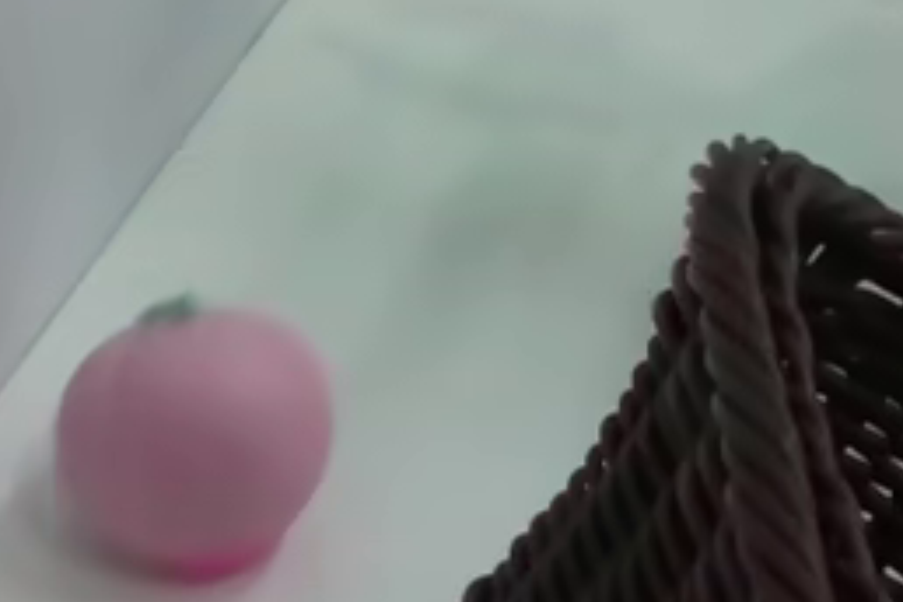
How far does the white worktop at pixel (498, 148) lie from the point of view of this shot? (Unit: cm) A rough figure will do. About 65 cm from the camera.
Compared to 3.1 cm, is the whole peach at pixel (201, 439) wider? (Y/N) Y
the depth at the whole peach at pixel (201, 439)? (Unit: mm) Roughly 473 mm.
